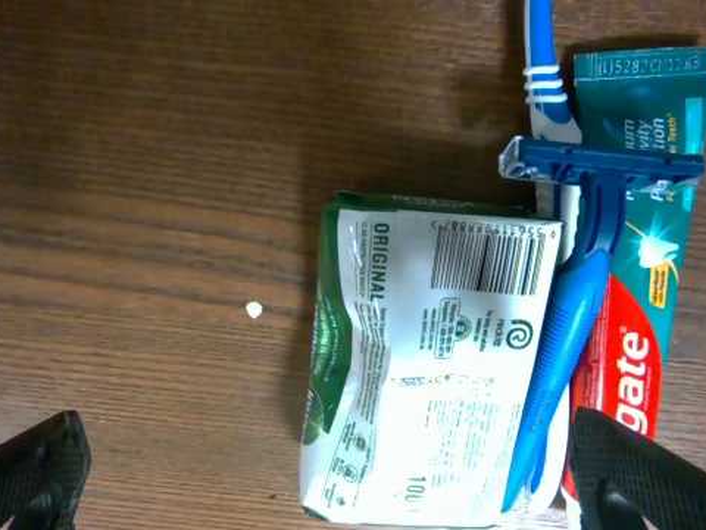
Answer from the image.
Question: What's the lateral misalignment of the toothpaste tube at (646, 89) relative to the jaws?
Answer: right by 8.2 cm

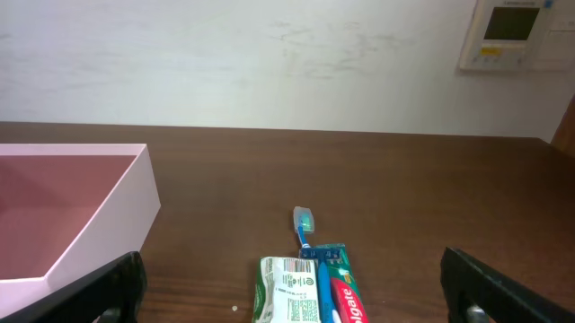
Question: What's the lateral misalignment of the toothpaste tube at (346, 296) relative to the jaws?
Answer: right by 5.4 cm

